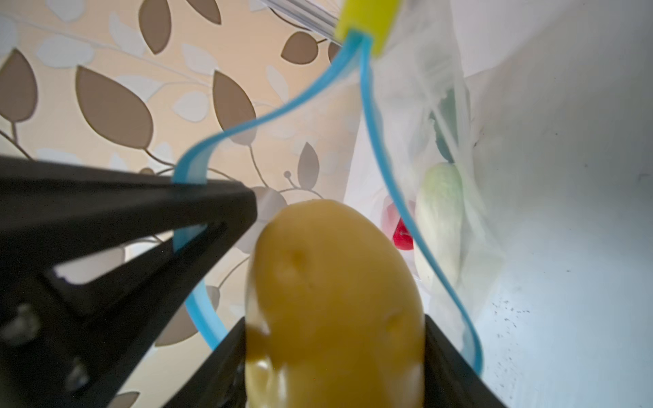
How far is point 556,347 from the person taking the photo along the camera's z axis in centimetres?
17.1

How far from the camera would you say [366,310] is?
0.228ft

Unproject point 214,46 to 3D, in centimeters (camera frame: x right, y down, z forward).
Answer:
(-25.8, -30.4, 48.7)

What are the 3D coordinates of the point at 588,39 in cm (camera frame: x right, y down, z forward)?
(20.9, -12.3, 18.8)

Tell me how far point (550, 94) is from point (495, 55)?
0.088 m

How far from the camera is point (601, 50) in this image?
0.589 feet

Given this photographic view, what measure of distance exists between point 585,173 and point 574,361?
128 mm

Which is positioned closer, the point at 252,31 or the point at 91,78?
the point at 91,78

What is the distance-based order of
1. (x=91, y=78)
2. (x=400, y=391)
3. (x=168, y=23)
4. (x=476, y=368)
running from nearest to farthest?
(x=400, y=391) < (x=476, y=368) < (x=91, y=78) < (x=168, y=23)

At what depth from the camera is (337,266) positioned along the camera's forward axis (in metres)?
0.073

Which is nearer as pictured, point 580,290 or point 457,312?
point 580,290

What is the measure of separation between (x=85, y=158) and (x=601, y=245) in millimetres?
701

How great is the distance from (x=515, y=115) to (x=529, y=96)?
0.018 metres

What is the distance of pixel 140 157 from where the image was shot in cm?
45.1

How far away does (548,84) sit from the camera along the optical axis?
0.208m

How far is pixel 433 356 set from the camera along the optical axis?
7.4cm

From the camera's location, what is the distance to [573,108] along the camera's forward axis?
0.189m
